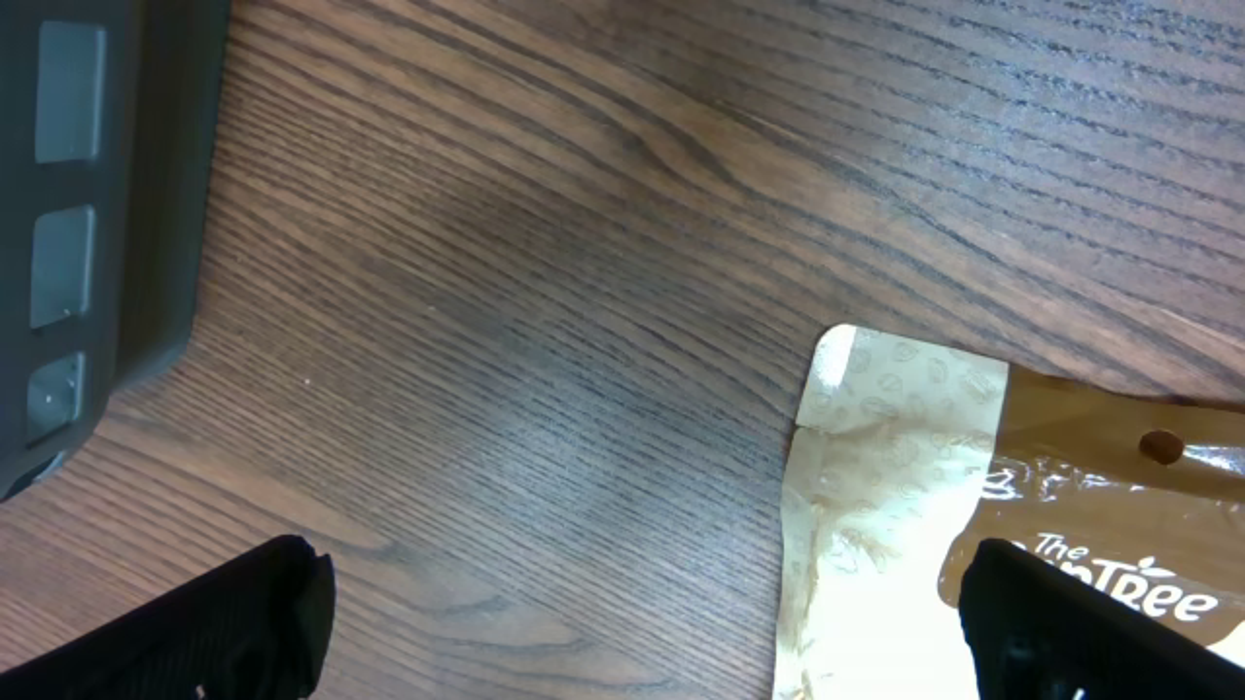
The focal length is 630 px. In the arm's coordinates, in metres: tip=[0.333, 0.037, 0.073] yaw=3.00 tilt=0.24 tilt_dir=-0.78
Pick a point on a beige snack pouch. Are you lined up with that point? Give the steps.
Beige snack pouch: pixel (958, 450)
Going straight down, the gripper lands at: (680, 384)
Offset right in the picture ≈ 0.071 m
Offset up in the picture ≈ -0.010 m
Picture right, in the arm's axes = (cos(yaw), sin(yaw)) = (cos(3.00), sin(3.00)) = (-0.990, 0.141)
Picture up, in the arm's axes = (-sin(yaw), cos(yaw)) = (-0.141, -0.990)
Move = offset right · picture right + offset up · picture up = 0.071 · (-0.990, 0.141) + (-0.010) · (-0.141, -0.990) = (-0.069, 0.020) m
New position = tip + move = (0.333, 0.037) + (-0.069, 0.020) = (0.264, 0.057) m
Distance to move = √((-0.069)² + 0.020²) = 0.072 m
Lined up (within 0.02 m)? 0.072 ≥ 0.02, so no
